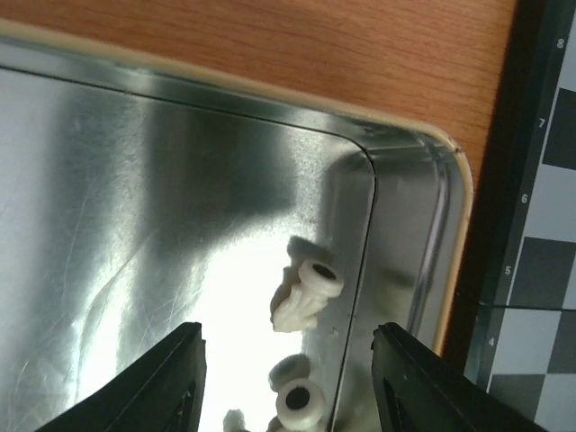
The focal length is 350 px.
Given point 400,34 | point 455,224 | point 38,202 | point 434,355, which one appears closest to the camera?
point 434,355

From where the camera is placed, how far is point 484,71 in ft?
0.502

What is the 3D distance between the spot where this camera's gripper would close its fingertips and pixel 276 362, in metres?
0.058

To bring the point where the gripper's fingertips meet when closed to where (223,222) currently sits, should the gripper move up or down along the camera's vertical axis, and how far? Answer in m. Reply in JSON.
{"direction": "up", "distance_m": 0.033}

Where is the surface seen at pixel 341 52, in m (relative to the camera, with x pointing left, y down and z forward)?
(-0.022, -0.064, 0.137)

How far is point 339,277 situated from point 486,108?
0.102 m

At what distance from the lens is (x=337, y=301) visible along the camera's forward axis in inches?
5.86

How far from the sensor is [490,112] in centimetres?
15.7

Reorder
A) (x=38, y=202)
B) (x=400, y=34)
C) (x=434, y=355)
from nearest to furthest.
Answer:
(x=434, y=355) < (x=38, y=202) < (x=400, y=34)

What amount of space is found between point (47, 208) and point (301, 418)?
118 millimetres

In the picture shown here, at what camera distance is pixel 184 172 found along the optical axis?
126mm

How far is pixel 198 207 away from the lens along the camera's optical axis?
12.9 centimetres

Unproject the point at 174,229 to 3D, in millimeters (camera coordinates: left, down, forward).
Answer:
(41, 4, 129)

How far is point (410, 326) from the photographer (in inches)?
4.28

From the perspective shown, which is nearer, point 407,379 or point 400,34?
point 407,379

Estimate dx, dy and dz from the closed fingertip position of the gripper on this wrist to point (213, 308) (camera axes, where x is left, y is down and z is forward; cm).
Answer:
(2.9, 0.1, 4.1)

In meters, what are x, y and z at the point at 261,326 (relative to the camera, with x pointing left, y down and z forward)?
(0.010, 0.044, 0.142)

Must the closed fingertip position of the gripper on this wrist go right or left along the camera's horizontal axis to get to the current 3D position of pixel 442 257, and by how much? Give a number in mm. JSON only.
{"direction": "right", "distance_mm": 43}

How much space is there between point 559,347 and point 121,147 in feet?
0.701

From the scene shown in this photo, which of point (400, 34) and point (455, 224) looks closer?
point (455, 224)

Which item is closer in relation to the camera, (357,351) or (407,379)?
(407,379)

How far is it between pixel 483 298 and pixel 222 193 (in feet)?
0.403

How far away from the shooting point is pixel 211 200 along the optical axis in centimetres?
13.0

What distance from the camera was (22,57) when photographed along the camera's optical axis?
10.0 centimetres

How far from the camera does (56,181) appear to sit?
4.60 inches

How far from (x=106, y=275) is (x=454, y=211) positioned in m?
0.116

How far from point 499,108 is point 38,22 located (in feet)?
0.592
